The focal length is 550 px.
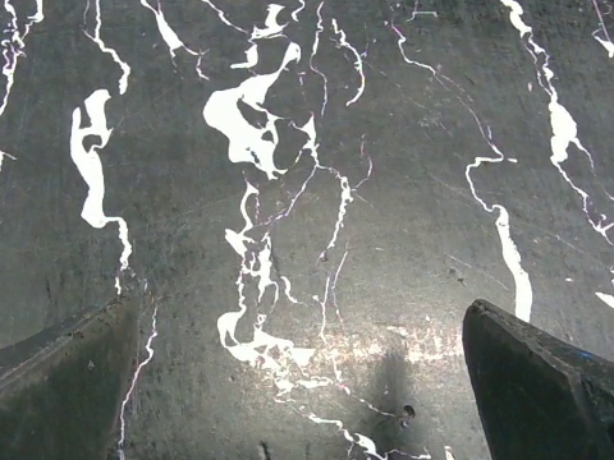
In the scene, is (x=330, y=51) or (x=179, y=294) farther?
(x=330, y=51)

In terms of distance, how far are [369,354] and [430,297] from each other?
30mm

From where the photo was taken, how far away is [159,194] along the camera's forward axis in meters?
0.19

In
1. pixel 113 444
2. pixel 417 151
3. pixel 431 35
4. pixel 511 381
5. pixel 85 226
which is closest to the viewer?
pixel 511 381

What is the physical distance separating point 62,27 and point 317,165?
10.8 cm

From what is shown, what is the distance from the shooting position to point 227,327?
0.17m

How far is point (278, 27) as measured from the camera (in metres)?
0.22

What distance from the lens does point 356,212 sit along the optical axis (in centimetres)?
19.4

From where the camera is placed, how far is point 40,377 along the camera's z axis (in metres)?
0.10

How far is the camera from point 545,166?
213 millimetres

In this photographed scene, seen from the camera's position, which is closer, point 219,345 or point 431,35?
point 219,345

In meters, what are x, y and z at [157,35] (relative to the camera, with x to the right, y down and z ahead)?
(-0.056, -0.073, 0.210)

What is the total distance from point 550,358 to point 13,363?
0.10m

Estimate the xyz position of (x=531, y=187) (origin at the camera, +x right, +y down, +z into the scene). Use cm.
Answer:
(8.4, -1.6, 20.8)

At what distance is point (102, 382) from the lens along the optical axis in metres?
0.12

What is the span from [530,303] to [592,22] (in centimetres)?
13.7

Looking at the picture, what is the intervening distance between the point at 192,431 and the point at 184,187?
0.08 meters

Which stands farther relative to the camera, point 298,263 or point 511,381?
point 298,263

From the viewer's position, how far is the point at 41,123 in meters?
0.19

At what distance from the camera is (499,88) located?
223 mm

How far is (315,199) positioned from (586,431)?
12.5 centimetres

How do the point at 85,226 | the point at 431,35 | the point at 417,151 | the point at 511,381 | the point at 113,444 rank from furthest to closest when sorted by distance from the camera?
the point at 431,35, the point at 417,151, the point at 85,226, the point at 113,444, the point at 511,381

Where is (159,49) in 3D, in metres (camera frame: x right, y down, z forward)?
(-0.055, -0.067, 0.208)
